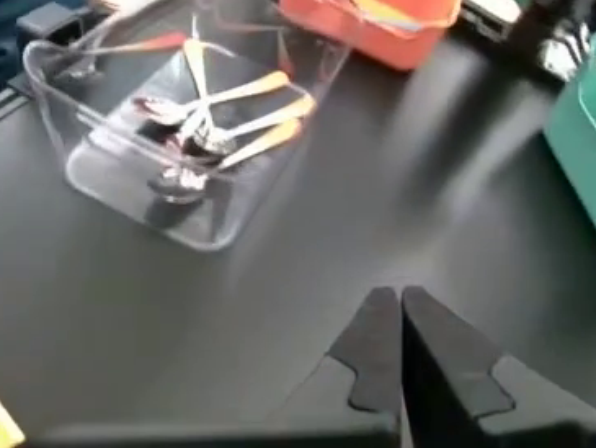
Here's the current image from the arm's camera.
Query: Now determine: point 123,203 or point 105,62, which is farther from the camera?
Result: Point 105,62
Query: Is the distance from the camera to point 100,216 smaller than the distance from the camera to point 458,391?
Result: No
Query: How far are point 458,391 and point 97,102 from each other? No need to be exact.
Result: Approximately 47 centimeters
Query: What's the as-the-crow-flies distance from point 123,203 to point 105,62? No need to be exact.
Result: Approximately 17 centimeters
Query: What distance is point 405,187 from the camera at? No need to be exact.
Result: Approximately 52 centimeters
